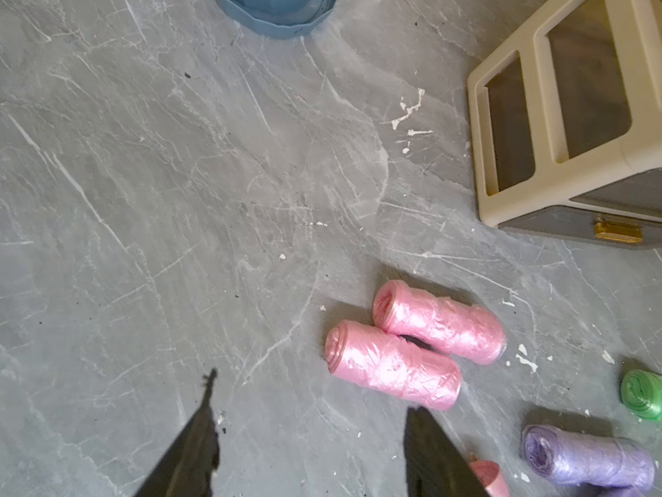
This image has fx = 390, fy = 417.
[request] camera to pixel (x=356, y=125) distance pls
Tell me briefly.
[reply] Its depth is about 35.7 centimeters.
[request] Estimate how far from the lens pixel (x=245, y=445) is. Tell me briefly.
[reply] Around 27.7 centimeters.
[request] Which is more close to camera, pixel (x=464, y=310) or pixel (x=510, y=269)? Tell me briefly.
[reply] The closer one is pixel (x=464, y=310).
